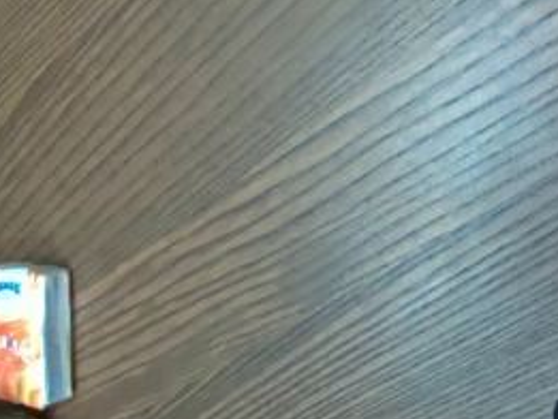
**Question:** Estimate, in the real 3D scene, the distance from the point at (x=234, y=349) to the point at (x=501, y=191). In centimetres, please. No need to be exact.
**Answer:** Looks like 15 cm.

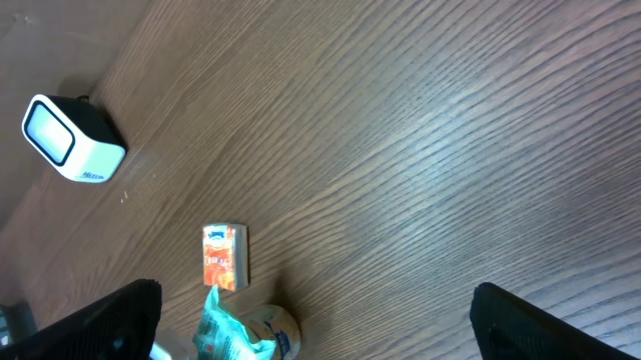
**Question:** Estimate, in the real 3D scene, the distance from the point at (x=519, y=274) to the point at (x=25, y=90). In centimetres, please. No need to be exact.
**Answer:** Looks like 70 cm.

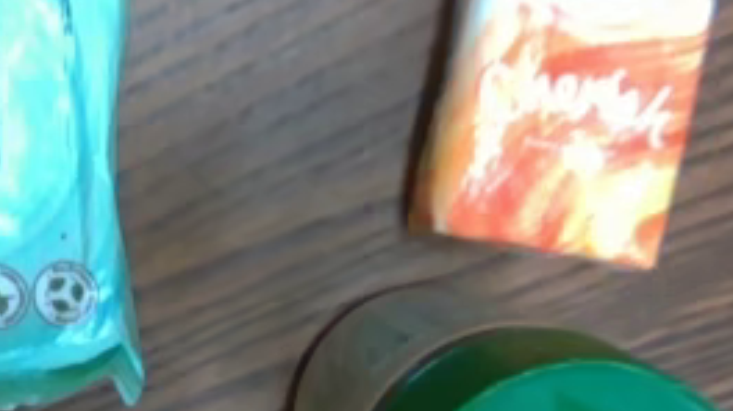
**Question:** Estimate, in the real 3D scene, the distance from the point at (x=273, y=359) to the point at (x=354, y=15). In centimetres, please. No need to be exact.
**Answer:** Looks like 9 cm.

